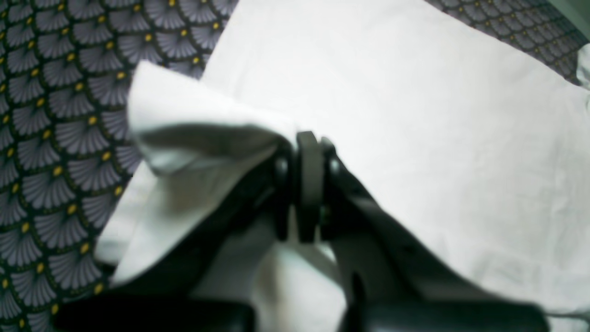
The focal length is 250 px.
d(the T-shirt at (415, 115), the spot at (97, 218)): 28.4 centimetres
